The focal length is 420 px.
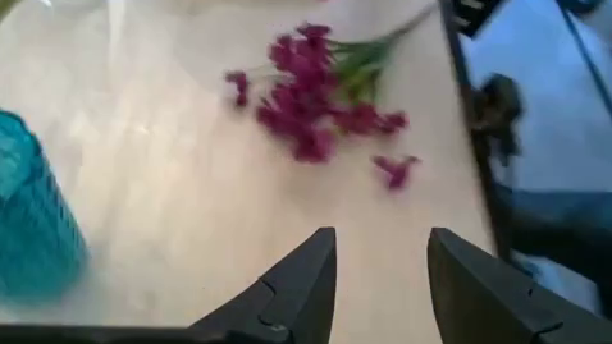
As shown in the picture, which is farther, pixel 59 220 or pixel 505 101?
pixel 505 101

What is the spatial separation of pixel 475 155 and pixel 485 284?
1.140 ft

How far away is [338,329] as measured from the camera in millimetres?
273

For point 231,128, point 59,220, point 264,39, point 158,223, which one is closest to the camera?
point 59,220

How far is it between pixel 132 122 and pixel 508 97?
1.038ft

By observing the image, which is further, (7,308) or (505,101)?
(505,101)

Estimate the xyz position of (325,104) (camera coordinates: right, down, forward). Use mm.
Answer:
(16, -53, 326)

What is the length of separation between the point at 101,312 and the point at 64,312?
0.018m

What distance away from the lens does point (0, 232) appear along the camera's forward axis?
16.8 cm

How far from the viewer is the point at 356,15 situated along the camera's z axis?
0.449 metres

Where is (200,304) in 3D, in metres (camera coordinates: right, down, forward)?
(-0.064, 0.081, 0.257)

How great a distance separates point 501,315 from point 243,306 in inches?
1.65

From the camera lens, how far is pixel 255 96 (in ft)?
1.151

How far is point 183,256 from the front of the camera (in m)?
0.269

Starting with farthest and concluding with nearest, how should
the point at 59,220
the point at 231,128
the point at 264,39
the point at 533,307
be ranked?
1. the point at 264,39
2. the point at 231,128
3. the point at 59,220
4. the point at 533,307

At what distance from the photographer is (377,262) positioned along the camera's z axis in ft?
1.002

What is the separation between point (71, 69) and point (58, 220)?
0.157m

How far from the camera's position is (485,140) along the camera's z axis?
1.288ft

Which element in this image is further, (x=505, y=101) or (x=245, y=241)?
(x=505, y=101)

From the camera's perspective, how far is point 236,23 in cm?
38.8

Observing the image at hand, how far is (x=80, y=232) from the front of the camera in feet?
0.803

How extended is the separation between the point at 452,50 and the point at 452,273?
1.450 ft

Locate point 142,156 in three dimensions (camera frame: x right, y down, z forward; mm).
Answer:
(-113, -11, 295)
